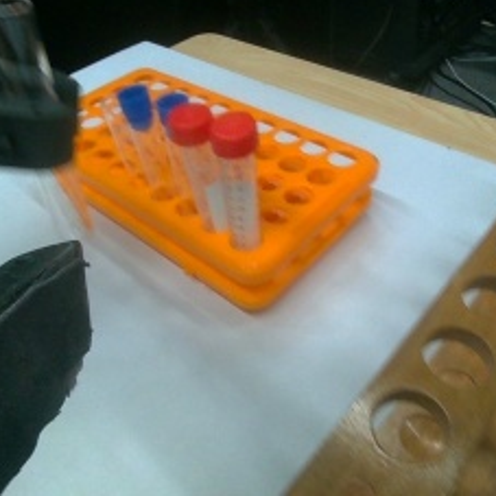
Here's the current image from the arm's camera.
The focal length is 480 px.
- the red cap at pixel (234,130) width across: 1.9 cm
